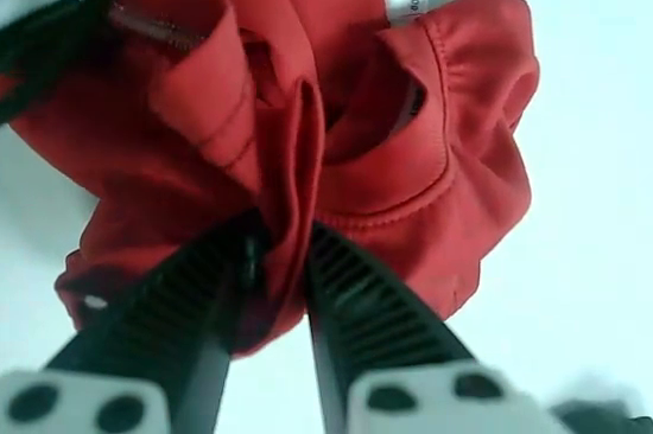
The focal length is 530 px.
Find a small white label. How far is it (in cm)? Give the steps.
Position in the image: (406, 0)
Opposite edges: (386, 2), (428, 2)
Span in pixels = 428 - 386 = 42 px
Real span: about 1.7 cm
Distance from the camera = focal length * real span / span in pixels = 530 * 1.7 / 42 = 21.5 cm
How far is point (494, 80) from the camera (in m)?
0.197
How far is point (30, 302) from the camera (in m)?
0.211
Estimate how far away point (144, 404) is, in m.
0.070
